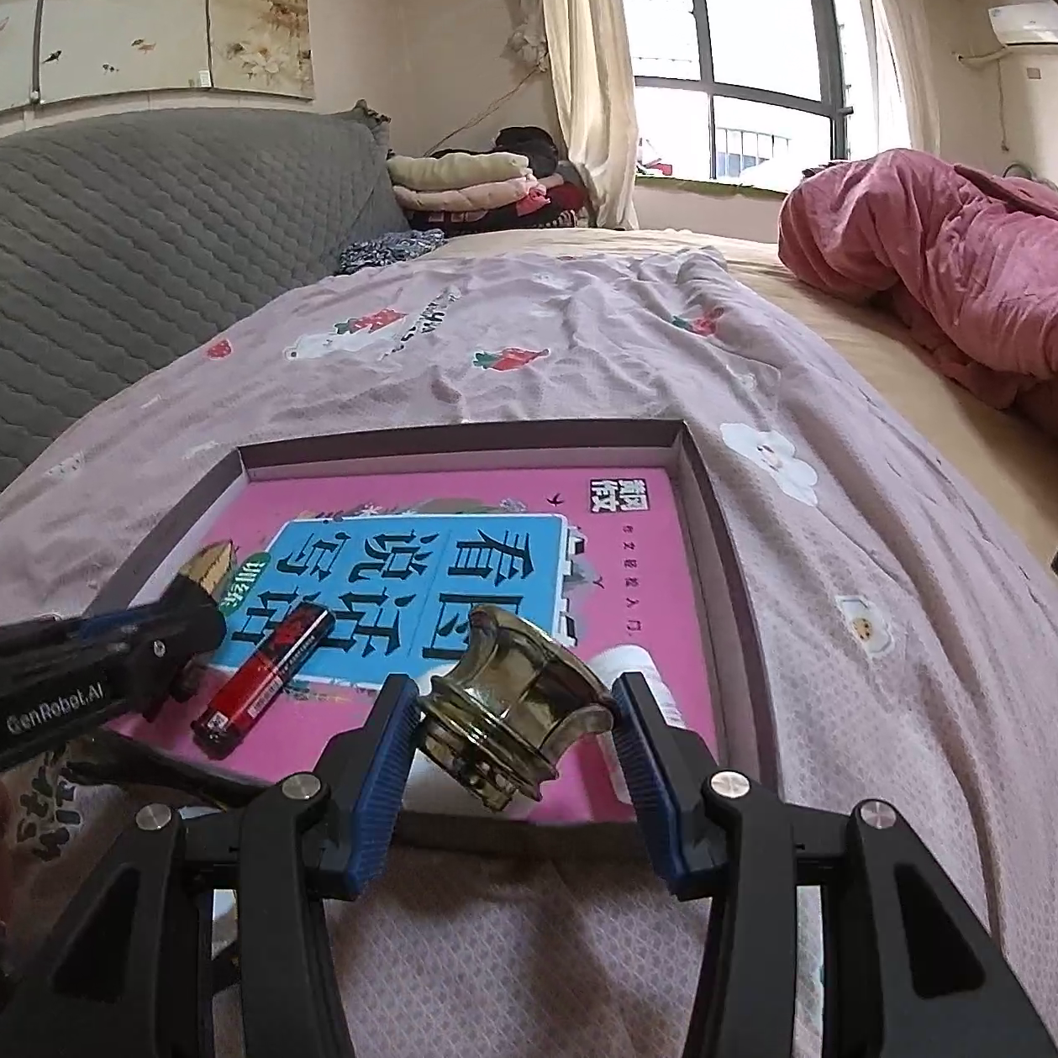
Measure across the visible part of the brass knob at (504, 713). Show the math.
Physical size ≈ 3.6 cm
Opposite edges: (451, 777), (562, 645)
Apparent size = √((562 - 451)² + (777 - 645)²) = 172 px
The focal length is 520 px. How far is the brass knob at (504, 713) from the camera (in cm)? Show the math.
Distance from the camera = focal length × physical size / apparent size = 520 × 3.6 / 172 = 10.9 cm
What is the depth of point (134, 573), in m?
0.235
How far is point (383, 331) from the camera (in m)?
0.591
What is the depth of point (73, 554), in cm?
28.4
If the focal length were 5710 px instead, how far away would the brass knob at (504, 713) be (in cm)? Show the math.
Distance from the camera = focal length × physical size / apparent size = 5710 × 3.6 / 172 = 119.5 cm
